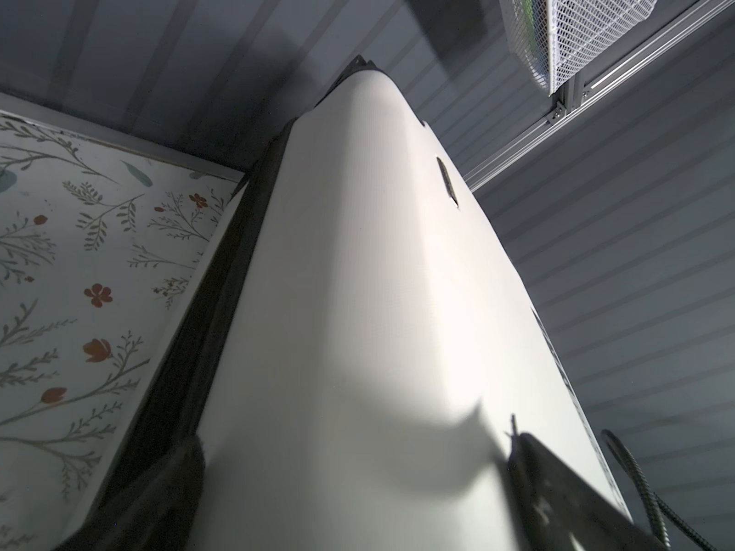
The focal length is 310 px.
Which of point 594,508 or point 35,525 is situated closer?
point 594,508

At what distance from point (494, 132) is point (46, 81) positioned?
72.7 cm

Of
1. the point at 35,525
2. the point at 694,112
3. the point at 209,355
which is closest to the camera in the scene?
the point at 209,355

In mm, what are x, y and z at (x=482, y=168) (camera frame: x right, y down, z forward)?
(295, -257, 808)

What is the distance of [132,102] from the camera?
1.000 feet

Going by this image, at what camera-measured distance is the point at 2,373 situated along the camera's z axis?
16.5 cm

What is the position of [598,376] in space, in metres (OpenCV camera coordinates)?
(0.509, 0.209, 0.701)

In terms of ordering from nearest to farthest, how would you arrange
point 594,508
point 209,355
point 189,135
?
1. point 594,508
2. point 209,355
3. point 189,135

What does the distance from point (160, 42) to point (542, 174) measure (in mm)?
778

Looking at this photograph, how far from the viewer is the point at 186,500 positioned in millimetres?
83

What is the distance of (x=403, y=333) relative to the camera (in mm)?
102

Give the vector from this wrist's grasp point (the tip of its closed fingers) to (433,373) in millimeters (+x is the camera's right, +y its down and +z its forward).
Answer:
(25, -22, 4)

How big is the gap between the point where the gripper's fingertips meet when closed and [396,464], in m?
0.02

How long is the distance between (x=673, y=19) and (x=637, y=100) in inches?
5.11

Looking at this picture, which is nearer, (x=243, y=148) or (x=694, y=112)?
(x=243, y=148)

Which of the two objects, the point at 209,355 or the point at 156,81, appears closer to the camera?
the point at 209,355

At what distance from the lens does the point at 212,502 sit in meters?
0.09

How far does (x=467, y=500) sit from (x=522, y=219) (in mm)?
806

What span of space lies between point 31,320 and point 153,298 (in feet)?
0.24

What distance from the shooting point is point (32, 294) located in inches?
7.49

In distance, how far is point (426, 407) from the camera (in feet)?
0.30

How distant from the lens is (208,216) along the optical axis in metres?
0.33

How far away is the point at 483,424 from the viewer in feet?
0.32

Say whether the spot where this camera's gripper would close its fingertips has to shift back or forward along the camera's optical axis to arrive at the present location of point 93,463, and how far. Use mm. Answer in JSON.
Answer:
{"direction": "forward", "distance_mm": 83}

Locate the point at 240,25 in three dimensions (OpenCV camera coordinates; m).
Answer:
(-0.122, -0.224, 0.291)

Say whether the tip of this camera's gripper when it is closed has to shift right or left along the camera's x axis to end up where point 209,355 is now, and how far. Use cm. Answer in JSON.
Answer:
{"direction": "left", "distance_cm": 6.0}

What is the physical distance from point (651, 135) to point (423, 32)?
578mm
